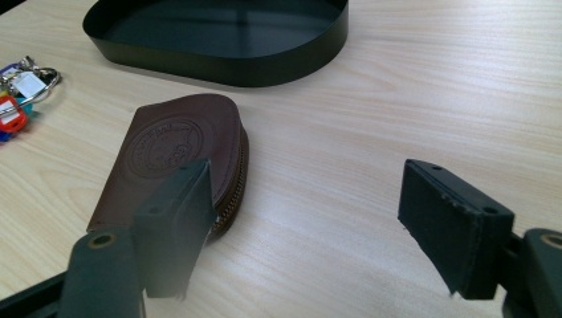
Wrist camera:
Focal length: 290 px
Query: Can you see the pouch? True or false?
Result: True
